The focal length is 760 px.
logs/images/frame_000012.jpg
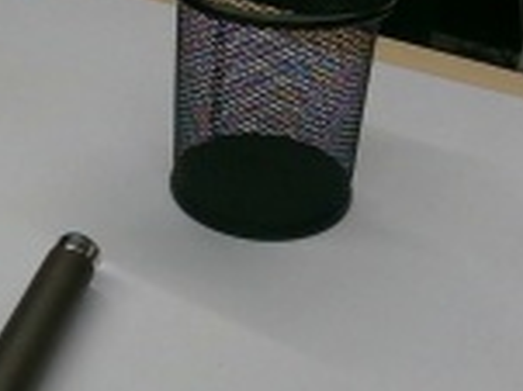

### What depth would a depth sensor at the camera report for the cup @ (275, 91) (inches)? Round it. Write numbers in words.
eleven inches

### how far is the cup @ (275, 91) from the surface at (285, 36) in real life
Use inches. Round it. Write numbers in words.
one inch

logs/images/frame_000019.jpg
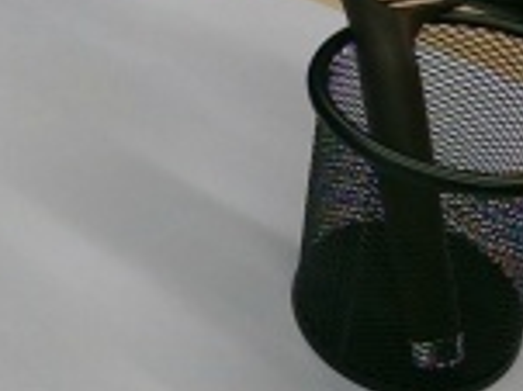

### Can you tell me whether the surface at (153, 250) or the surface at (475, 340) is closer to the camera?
the surface at (475, 340)

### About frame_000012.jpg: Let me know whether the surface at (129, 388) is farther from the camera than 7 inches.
yep

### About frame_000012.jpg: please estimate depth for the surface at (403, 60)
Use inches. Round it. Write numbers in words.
twenty-two inches

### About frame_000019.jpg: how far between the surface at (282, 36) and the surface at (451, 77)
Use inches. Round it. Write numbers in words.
seven inches

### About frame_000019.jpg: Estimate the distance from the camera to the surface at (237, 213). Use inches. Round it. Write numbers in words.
twelve inches

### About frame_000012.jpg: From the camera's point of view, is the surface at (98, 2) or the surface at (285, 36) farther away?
the surface at (98, 2)

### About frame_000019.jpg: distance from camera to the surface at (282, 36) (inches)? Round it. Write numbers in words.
seventeen inches

